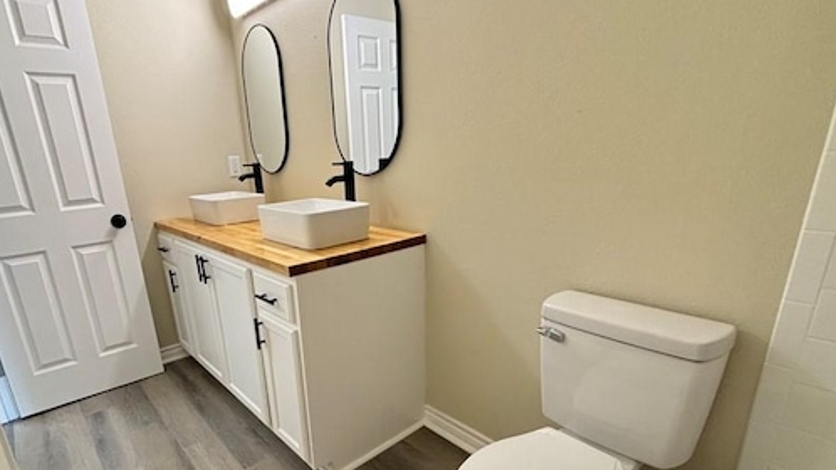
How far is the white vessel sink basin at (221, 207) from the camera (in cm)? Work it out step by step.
Edges: (190, 209), (265, 202)
Real size ≈ 37.7 cm
Apparent size = √((265 - 190)² + (209 - 202)²) = 75 px
Focal length ≈ 440 px
Distance from the camera = focal length × real size / apparent size = 440 × 37.7 / 75 = 221.2 cm
